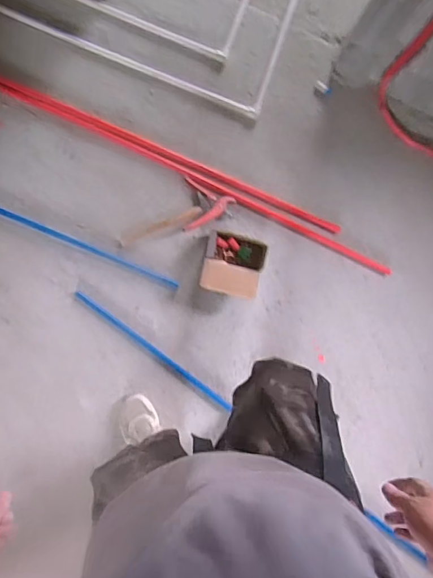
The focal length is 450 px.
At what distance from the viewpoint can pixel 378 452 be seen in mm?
1467

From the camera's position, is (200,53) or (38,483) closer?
(38,483)

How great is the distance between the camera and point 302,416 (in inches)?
26.51

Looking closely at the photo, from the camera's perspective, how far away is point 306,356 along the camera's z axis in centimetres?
148.7

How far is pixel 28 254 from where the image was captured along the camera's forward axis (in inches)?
55.35

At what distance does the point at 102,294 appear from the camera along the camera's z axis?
4.729 feet

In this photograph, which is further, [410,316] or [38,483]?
[410,316]

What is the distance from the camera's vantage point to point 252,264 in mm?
1471

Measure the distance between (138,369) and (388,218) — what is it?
1.014 m

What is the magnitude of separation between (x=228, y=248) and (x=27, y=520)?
1010 millimetres

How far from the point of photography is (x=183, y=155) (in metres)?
1.531

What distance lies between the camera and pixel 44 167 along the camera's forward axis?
1.435m

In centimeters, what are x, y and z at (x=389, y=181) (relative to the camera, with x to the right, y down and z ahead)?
(61.1, -37.9, 160.6)

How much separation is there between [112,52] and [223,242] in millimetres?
757

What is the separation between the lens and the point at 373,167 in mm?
1615

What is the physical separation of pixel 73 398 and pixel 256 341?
60.4 cm

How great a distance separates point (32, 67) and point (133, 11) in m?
0.398

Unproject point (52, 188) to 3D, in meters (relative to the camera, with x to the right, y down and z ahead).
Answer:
(-0.515, -0.316, 1.430)

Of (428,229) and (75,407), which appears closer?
(75,407)

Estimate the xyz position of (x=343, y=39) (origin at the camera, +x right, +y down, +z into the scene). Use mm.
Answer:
(468, -917, 1674)

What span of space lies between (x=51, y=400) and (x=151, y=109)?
1009 millimetres
